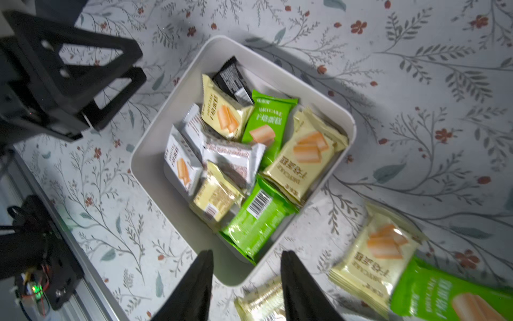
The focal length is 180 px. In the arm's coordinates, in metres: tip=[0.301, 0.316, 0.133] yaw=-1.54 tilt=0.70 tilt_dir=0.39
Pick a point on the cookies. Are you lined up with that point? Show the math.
Cookies: at (236, 161)
Going straight down, the gripper lands at: (274, 228)
Error right in the image: about -0.039 m
Error up in the image: about 0.064 m
Image right, in the arm's axes = (cos(yaw), sin(yaw)) = (cos(-1.54), sin(-1.54)) = (0.031, -1.000)
Image up, in the arm's axes = (-sin(yaw), cos(yaw)) = (1.000, 0.031)
Move = error right * image right + error up * image up = -0.039 * (0.031, -1.000) + 0.064 * (1.000, 0.031) = (0.063, 0.041) m
New position = tip + move = (0.301, 0.316) + (0.063, 0.041) = (0.364, 0.357) m
Distance to move = sqrt(0.063^2 + 0.041^2) = 0.075 m
Lined up (within 0.02 m)? 0.075 >= 0.02, so no
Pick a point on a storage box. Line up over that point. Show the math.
Storage box: at (178, 94)
Going straight down, the gripper lands at: (274, 228)
Error right in the image: about -0.111 m
Error up in the image: about 0.140 m
Image right, in the arm's axes = (cos(yaw), sin(yaw)) = (cos(-1.54), sin(-1.54)) = (0.031, -1.000)
Image up, in the arm's axes = (-sin(yaw), cos(yaw)) = (1.000, 0.031)
Move = error right * image right + error up * image up = -0.111 * (0.031, -1.000) + 0.140 * (1.000, 0.031) = (0.137, 0.115) m
New position = tip + move = (0.301, 0.316) + (0.137, 0.115) = (0.438, 0.431) m
Distance to move = sqrt(0.137^2 + 0.115^2) = 0.179 m
Lined up before moving (within 0.02 m)? 0.179 >= 0.02, so no
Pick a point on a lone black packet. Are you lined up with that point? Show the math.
Lone black packet: at (232, 79)
Going straight down, the gripper lands at: (274, 228)
Error right in the image: about -0.053 m
Error up in the image: about 0.167 m
Image right, in the arm's axes = (cos(yaw), sin(yaw)) = (cos(-1.54), sin(-1.54)) = (0.031, -1.000)
Image up, in the arm's axes = (-sin(yaw), cos(yaw)) = (1.000, 0.031)
Move = error right * image right + error up * image up = -0.053 * (0.031, -1.000) + 0.167 * (1.000, 0.031) = (0.165, 0.058) m
New position = tip + move = (0.301, 0.316) + (0.165, 0.058) = (0.466, 0.374) m
Distance to move = sqrt(0.165^2 + 0.058^2) = 0.175 m
Lined up (within 0.02 m)? 0.175 >= 0.02, so no
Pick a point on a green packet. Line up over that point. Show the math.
Green packet: at (255, 219)
Going straight down, the gripper lands at: (274, 228)
Error right in the image: about -0.019 m
Error up in the image: about 0.008 m
Image right, in the arm's axes = (cos(yaw), sin(yaw)) = (cos(-1.54), sin(-1.54)) = (0.031, -1.000)
Image up, in the arm's axes = (-sin(yaw), cos(yaw)) = (1.000, 0.031)
Move = error right * image right + error up * image up = -0.019 * (0.031, -1.000) + 0.008 * (1.000, 0.031) = (0.007, 0.019) m
New position = tip + move = (0.301, 0.316) + (0.007, 0.019) = (0.308, 0.335) m
Distance to move = sqrt(0.007^2 + 0.019^2) = 0.02025 m
Lined up before moving (within 0.02 m)? 0.02025 >= 0.02, so no
